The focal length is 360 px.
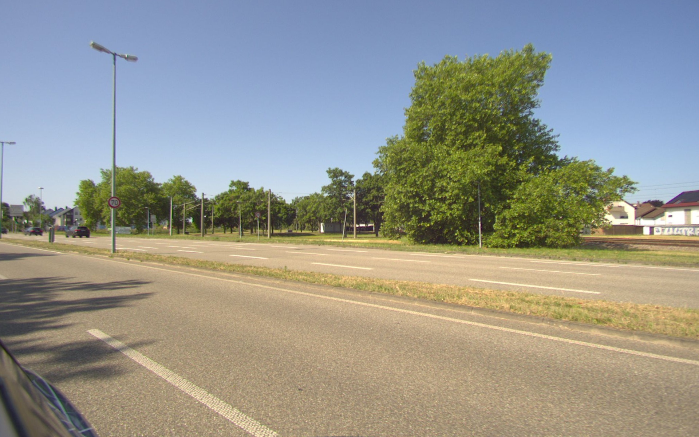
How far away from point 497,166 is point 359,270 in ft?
55.7

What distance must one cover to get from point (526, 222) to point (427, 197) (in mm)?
6976

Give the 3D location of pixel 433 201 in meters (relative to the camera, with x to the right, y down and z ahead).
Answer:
(6.52, -1.09, 26.52)

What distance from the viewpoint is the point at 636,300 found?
7.53 metres

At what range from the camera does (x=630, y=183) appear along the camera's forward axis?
27.6 m

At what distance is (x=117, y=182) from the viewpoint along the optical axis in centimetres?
7843

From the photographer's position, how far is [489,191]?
25399 mm

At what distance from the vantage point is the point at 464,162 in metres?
26.4

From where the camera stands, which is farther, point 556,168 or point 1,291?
point 556,168

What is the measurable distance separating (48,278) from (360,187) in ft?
192

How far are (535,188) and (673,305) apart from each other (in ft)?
70.3

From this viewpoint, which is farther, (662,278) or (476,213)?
(476,213)

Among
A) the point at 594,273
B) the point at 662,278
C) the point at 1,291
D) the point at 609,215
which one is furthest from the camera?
the point at 609,215

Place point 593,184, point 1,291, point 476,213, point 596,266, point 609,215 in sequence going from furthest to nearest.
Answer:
1. point 593,184
2. point 609,215
3. point 476,213
4. point 596,266
5. point 1,291

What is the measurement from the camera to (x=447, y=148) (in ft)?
95.5

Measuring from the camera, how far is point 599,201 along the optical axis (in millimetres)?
28537

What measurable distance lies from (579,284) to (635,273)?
4334 mm

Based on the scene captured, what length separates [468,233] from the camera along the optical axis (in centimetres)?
2689

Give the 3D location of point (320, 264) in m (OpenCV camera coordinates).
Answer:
(-0.97, 1.92, 15.24)

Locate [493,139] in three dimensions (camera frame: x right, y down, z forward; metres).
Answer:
(12.30, -6.22, 29.92)

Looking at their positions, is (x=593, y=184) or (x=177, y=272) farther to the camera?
(x=593, y=184)

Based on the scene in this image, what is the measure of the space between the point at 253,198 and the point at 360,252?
4376 centimetres

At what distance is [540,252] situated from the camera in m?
20.0
